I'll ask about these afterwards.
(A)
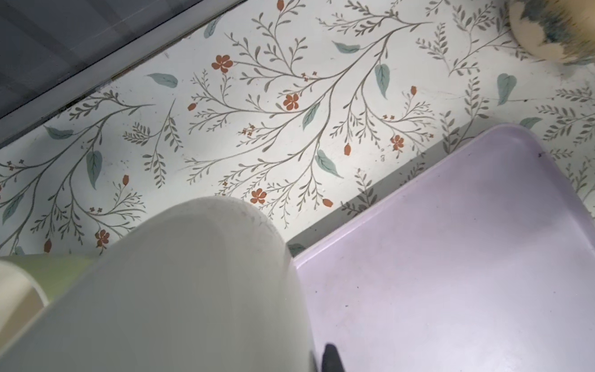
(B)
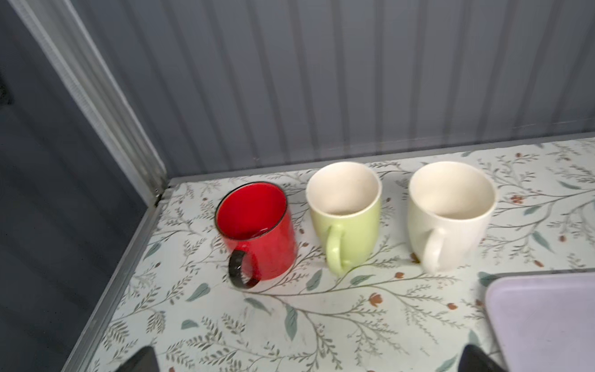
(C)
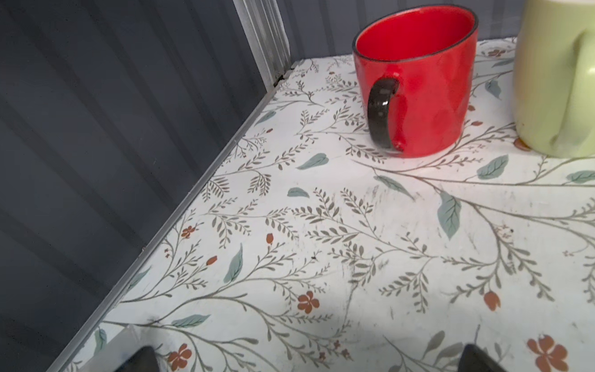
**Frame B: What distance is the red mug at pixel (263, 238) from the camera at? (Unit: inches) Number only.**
12.9

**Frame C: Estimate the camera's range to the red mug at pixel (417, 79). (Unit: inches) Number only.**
7.9

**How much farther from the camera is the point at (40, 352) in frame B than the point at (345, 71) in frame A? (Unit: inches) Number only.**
3.4

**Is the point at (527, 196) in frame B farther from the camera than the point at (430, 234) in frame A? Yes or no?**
Yes.

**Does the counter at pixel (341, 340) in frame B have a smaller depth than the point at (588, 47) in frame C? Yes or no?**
No.

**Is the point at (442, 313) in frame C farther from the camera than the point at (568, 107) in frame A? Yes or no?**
No.

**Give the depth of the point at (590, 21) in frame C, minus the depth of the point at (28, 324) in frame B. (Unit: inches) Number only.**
-8.7

